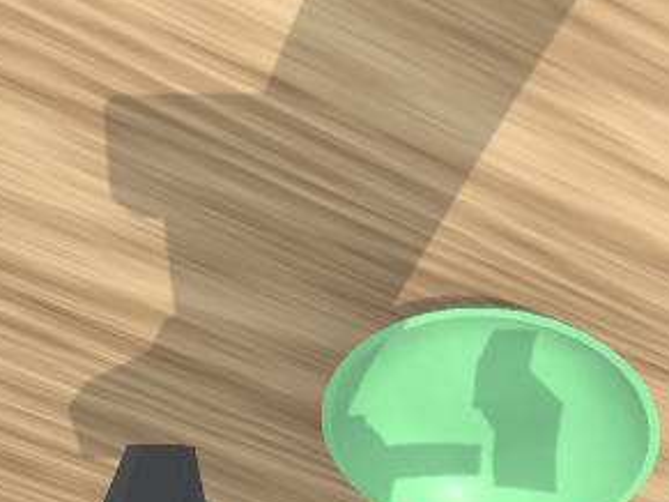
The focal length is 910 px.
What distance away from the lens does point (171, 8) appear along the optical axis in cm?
23.5

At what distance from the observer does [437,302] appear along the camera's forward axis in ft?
0.898

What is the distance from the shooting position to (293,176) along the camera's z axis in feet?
0.844

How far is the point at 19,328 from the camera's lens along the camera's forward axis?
1.027 ft

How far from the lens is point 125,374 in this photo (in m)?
0.317

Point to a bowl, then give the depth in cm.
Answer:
(490, 424), 29.4 cm

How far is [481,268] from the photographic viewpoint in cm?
26.3

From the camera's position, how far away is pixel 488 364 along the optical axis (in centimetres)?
27.9
